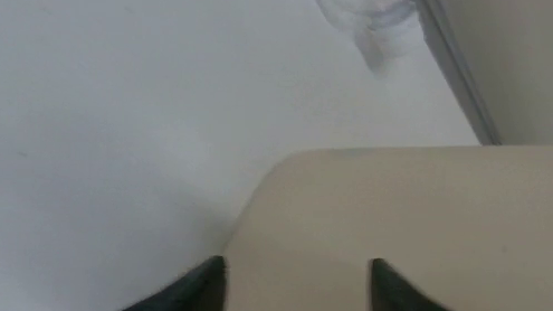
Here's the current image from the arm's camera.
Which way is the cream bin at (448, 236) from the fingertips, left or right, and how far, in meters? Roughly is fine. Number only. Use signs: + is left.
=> -0.06
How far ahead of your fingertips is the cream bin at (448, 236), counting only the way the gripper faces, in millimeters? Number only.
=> 17
